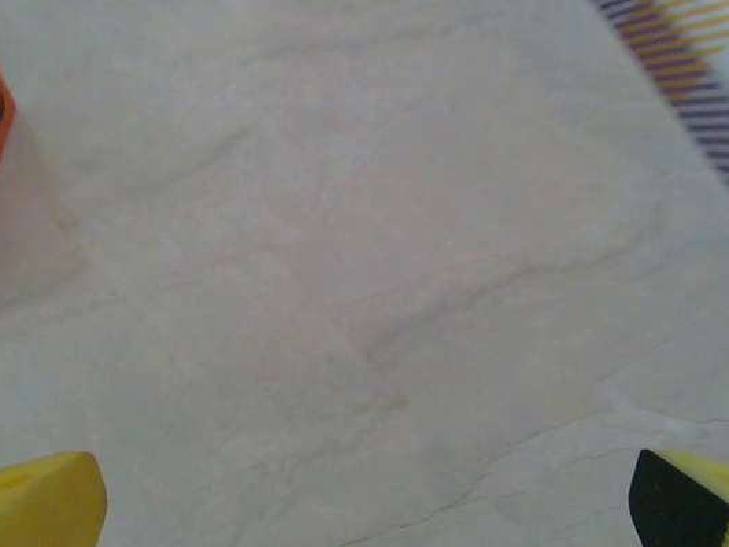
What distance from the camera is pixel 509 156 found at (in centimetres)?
27.7

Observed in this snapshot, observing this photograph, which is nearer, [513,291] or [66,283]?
[66,283]

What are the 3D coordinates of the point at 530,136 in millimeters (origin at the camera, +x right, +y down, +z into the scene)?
(89, -73, 286)

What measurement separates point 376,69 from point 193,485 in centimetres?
22.9

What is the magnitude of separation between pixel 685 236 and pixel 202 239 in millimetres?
229

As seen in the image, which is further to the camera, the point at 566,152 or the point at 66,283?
the point at 566,152

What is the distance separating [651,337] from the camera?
0.231 meters

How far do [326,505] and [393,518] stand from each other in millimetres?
23

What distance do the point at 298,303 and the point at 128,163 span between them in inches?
4.16

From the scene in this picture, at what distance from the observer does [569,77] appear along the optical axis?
0.316 m

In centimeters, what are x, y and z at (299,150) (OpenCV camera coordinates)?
(-3.2, -6.0, 26.1)

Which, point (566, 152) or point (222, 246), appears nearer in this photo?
point (222, 246)

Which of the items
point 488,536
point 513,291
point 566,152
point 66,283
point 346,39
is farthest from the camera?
point 346,39

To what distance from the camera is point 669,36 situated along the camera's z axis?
0.385 m

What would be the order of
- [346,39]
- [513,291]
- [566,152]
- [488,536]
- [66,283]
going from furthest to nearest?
[346,39], [566,152], [513,291], [66,283], [488,536]

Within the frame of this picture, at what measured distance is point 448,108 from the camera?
11.40 inches

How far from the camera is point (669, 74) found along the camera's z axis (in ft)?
1.273

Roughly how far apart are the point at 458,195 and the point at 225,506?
16.8 centimetres

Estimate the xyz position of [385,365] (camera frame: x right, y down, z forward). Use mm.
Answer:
(8, 36, 210)

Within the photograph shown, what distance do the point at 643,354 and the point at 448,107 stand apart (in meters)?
0.157

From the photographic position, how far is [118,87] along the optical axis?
0.268 m

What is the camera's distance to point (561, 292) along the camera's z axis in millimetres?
237

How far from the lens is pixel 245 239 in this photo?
0.760 ft
